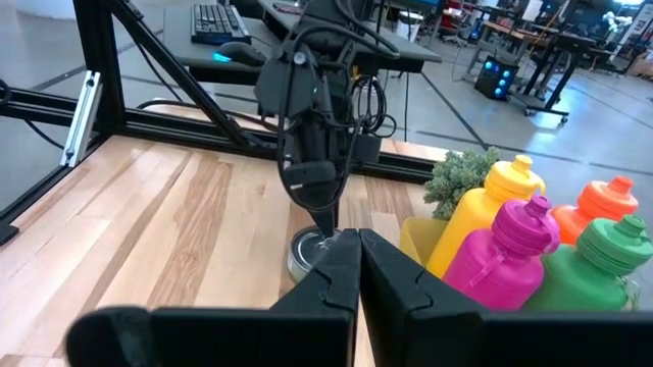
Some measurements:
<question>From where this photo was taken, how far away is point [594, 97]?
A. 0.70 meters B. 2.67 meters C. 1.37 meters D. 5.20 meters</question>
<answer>D</answer>
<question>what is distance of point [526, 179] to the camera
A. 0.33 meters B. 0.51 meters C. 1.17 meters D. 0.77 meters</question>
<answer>A</answer>
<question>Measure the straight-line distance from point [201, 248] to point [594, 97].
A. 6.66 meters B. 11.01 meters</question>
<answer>A</answer>
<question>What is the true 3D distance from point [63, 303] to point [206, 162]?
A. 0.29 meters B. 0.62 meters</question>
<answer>A</answer>
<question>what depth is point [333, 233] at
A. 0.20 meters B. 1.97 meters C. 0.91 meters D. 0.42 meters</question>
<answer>D</answer>
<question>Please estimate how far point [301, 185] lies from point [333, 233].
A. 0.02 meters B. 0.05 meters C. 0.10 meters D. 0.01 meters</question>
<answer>C</answer>
